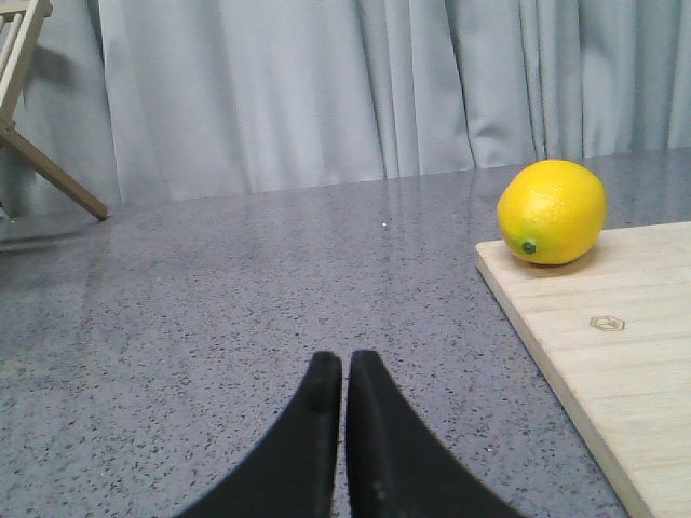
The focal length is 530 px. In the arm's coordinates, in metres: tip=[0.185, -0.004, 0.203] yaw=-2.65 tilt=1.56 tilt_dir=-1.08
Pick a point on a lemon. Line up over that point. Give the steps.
Lemon: pixel (553, 207)
Spot straight below the gripper: below the image
Gap right in the image ≈ 0.132 m
Gap up in the image ≈ 0.222 m
Image right, in the arm's axes = (cos(yaw), sin(yaw)) = (cos(-2.65), sin(-2.65)) = (-0.882, -0.472)
Image up, in the arm's axes = (-sin(yaw), cos(yaw)) = (0.472, -0.882)
Move = gap right * image right + gap up * image up = 0.132 * (-0.882, -0.472) + 0.222 * (0.472, -0.882) = (-0.012, -0.258) m
Target = tip + move = (0.185, -0.004) + (-0.012, -0.258) = (0.173, -0.262) m
Distance to move = sqrt((-0.012)^2 + (-0.258)^2) = 0.258 m
Lined up to begin with (within 0.02 m)? 0.258 >= 0.02, so no
